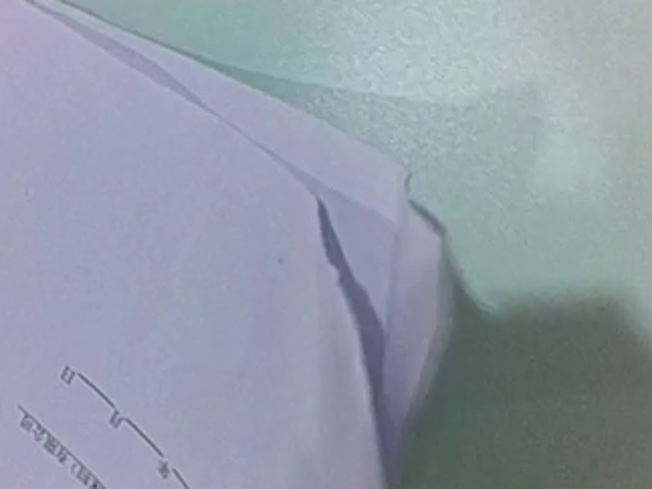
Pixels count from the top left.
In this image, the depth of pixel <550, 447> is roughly 11.5 centimetres.
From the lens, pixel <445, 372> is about 12.0 centimetres away.
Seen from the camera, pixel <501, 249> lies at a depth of 11.8 centimetres.
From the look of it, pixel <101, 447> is 13.3 centimetres from the camera.
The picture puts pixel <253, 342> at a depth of 12.6 centimetres.
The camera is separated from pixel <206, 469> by 12.7 centimetres.
